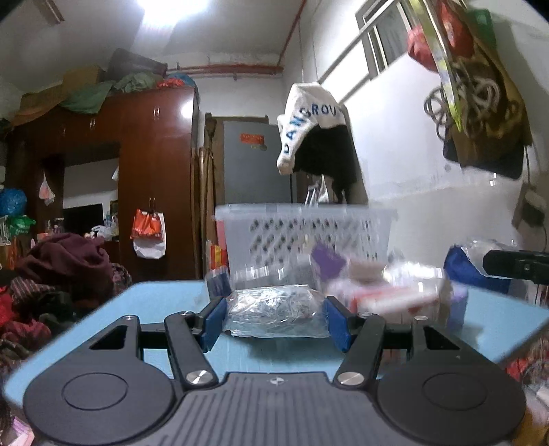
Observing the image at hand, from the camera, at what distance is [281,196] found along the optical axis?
2.85 meters

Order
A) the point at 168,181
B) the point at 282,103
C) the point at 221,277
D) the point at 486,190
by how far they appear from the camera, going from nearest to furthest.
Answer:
the point at 221,277, the point at 486,190, the point at 168,181, the point at 282,103

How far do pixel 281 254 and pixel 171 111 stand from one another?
2.52 metres

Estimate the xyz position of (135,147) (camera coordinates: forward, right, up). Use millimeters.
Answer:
(2149, -1387, 956)

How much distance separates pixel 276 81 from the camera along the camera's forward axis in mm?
2895

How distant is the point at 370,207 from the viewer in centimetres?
133.2

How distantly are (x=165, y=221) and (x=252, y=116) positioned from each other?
1669 mm

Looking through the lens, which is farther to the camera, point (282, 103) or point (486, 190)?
point (282, 103)

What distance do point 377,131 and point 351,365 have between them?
136.9cm

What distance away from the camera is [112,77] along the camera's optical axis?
2.03m

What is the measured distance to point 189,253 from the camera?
234.4 centimetres

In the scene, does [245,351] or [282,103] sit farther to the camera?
[282,103]

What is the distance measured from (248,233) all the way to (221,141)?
2.70m

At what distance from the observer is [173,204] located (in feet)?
7.50

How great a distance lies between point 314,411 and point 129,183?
8.654 feet

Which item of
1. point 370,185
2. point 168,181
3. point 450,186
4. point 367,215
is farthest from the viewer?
point 168,181

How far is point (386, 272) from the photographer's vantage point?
0.824 ft

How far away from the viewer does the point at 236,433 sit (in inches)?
1.67

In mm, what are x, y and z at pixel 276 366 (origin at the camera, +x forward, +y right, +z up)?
(176, 2, -93)

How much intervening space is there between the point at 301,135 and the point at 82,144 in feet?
7.77

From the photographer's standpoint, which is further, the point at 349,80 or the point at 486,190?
the point at 349,80

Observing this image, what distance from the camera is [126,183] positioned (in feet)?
7.10

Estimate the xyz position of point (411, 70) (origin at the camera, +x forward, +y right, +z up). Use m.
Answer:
(0.816, 0.607, 0.767)
